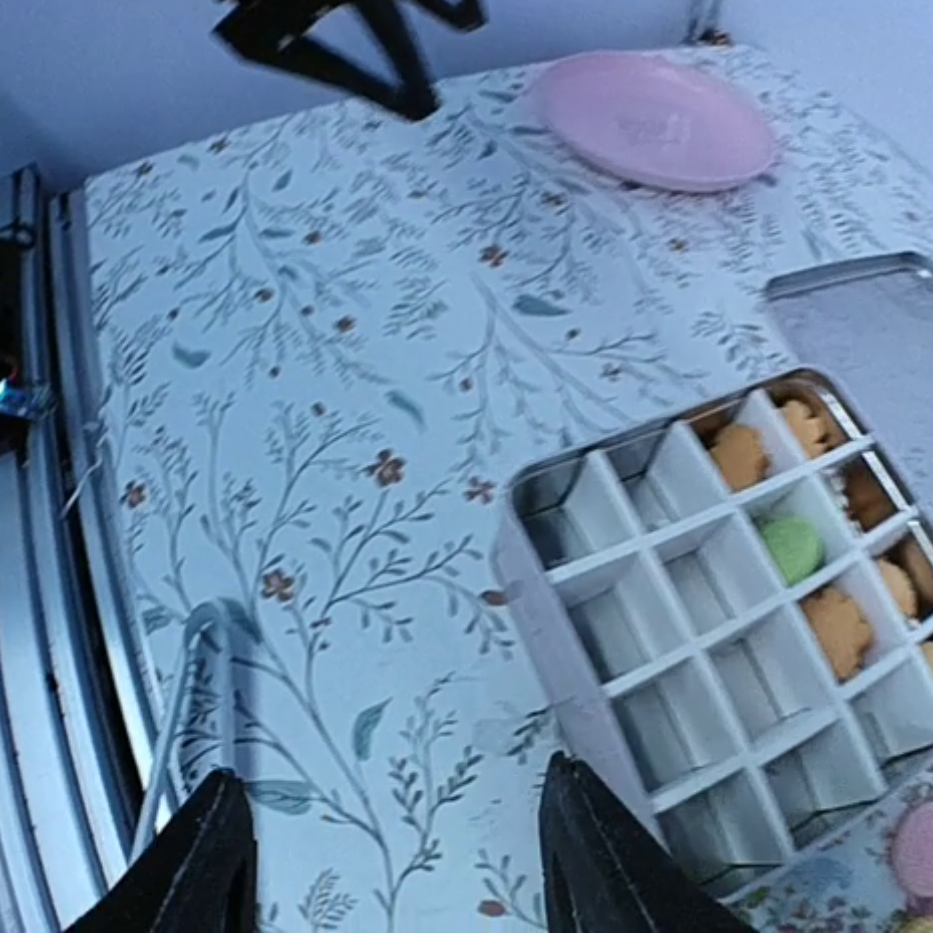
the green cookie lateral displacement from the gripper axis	17.2 cm right
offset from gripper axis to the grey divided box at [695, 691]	11.3 cm right, 9.0 cm down
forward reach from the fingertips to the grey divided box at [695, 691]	10.2 cm
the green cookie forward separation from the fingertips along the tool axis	15.0 cm
